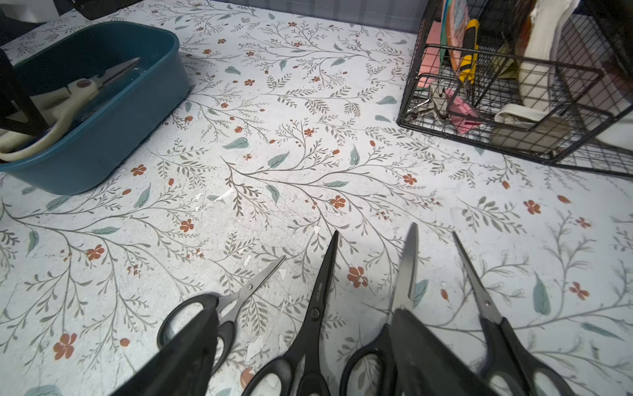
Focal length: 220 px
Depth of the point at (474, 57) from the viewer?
13.2 inches.
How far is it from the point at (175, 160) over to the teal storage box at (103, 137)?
2.8 inches.
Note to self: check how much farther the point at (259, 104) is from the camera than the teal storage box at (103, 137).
3.6 inches.
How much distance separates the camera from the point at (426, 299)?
7.8 inches.
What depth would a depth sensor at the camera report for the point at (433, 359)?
2.6 inches.
